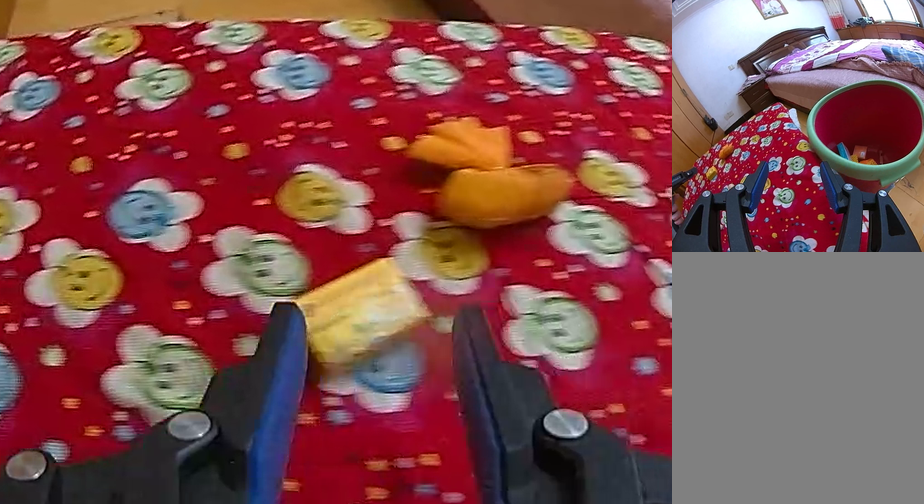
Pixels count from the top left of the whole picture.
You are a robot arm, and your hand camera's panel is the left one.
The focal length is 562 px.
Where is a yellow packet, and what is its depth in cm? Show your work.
Position in the image: (362, 319)
Endpoints: (341, 276), (379, 349)
Apparent size = √((379 − 341)² + (349 − 276)²) = 82 px
True size ≈ 2.8 cm
Depth = focal length × true size / apparent size = 562 × 2.8 / 82 = 19.2 cm
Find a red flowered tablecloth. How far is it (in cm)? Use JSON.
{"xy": [29, 267], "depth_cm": 18.8}
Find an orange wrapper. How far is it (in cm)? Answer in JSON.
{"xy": [485, 183], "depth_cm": 22.0}
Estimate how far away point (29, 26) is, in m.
1.225
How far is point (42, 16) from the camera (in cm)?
125.7
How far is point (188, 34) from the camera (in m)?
0.302
